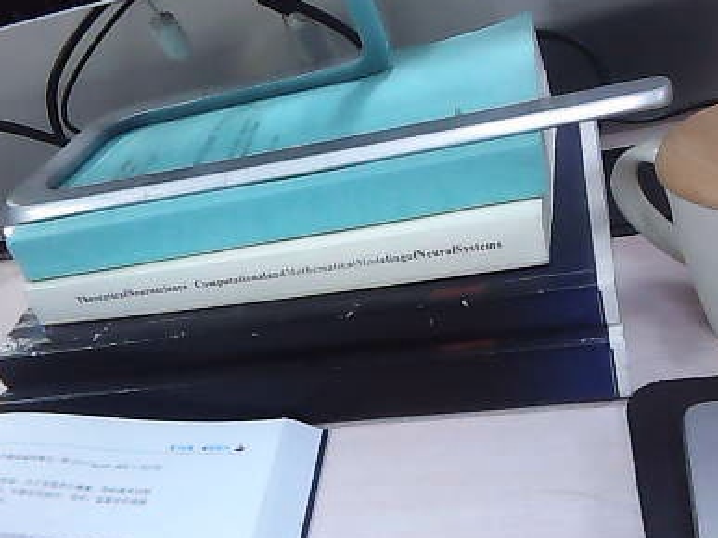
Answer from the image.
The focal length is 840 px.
**Question:** Is pixel (422,473) nearer the camera than pixel (468,91), or is it the reverse?
**Answer:** Pixel (422,473)

**Question:** Between the monitor stand @ (342,143) and pixel (705,435), what's closest to the camera?
**Answer:** Pixel (705,435)

**Question:** Depth of pixel (282,255) from the viewer? Report lengths in centimetres. A rough figure will do.
**Answer:** Roughly 38 centimetres

**Question:** Is pixel (507,525) more distant from the camera than 14 centimetres?
**Answer:** Yes

**Question:** How far into the scene is pixel (217,475), counting from the camera? Report lengths in centimetres. A rough figure will do.
**Answer:** Roughly 34 centimetres

**Question:** How far back from the lens is pixel (236,520)? Report lengths in centimetres. A rough figure will do.
**Answer:** Roughly 31 centimetres

**Question:** I need the actual distance from pixel (282,255) to the monitor stand @ (342,143), not the on-screen one. Report lengths in centimetres. A rough figure will do.
**Answer:** Roughly 6 centimetres

**Question:** Please compute the straight-line distance between pixel (468,91) and pixel (217,475). Report lengths in centimetres. A rough figure will do.
**Answer:** Roughly 22 centimetres

